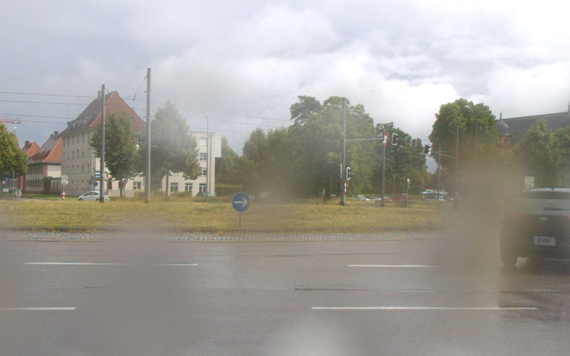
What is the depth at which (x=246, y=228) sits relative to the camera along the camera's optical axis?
1953 centimetres

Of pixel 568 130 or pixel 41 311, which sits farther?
pixel 568 130

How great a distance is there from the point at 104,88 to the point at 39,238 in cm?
3531

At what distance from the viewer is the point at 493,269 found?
1257 centimetres

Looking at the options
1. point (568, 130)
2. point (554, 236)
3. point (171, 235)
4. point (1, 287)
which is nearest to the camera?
point (1, 287)

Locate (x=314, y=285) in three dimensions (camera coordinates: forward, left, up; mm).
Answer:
(10061, -454, -1576)

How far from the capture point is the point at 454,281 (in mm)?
10870

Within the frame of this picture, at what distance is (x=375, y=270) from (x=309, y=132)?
67.1 meters

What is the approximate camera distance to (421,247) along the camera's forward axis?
54.1ft

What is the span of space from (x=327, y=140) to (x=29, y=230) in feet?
198

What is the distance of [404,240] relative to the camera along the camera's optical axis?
1834 centimetres

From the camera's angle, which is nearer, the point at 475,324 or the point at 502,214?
the point at 475,324

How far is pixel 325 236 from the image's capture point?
715 inches

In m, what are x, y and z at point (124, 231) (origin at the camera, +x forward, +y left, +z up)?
(18.19, 4.52, -1.43)

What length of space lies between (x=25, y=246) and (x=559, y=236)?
11.3m

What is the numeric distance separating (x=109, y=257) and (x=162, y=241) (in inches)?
141

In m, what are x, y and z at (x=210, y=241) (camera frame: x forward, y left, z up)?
(16.77, 1.92, -1.56)

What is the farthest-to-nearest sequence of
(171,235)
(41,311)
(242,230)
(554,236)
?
(242,230) → (171,235) → (554,236) → (41,311)

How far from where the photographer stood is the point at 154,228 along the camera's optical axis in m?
18.4

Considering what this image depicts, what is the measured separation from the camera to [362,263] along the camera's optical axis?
12.9 m

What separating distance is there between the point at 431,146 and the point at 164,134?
32.3 metres

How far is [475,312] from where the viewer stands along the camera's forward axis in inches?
327

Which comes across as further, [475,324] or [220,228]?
[220,228]
